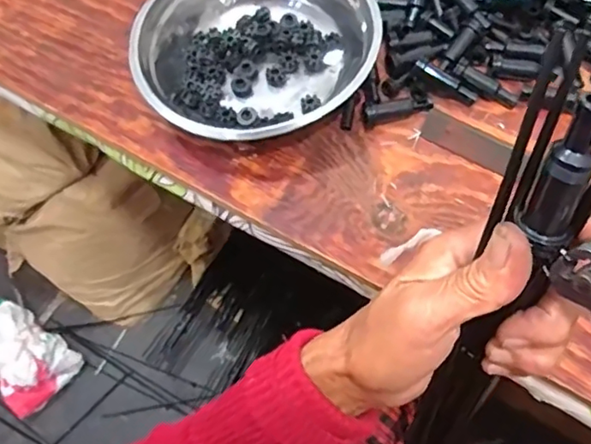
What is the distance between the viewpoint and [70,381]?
1232 mm

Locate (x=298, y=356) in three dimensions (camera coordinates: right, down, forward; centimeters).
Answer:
(0.3, 6.7, 29.9)

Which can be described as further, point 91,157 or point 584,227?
point 91,157

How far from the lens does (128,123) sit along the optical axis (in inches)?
22.71

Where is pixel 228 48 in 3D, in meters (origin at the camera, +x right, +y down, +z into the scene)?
(-0.065, -0.174, 0.589)

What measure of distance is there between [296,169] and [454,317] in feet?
1.029

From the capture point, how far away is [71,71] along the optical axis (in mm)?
613

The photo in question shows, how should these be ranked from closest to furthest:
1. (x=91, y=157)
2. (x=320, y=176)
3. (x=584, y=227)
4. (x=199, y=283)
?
1. (x=584, y=227)
2. (x=320, y=176)
3. (x=91, y=157)
4. (x=199, y=283)

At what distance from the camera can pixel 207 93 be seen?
0.571 meters

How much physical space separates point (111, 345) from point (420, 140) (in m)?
0.962

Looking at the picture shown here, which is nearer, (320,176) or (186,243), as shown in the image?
(320,176)

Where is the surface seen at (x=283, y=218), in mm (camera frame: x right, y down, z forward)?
(-9, -4, 516)

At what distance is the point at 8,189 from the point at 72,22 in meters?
0.430

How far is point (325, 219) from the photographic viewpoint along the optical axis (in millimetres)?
510

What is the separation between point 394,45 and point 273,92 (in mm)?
127

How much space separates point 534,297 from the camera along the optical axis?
0.850ft

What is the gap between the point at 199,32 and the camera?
598 millimetres

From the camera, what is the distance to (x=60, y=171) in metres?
0.961

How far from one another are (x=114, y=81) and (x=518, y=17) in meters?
0.410

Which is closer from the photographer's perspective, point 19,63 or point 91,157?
point 19,63

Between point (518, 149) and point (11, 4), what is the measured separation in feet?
2.093

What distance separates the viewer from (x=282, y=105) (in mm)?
561

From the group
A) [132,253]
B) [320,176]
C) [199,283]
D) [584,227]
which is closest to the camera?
[584,227]
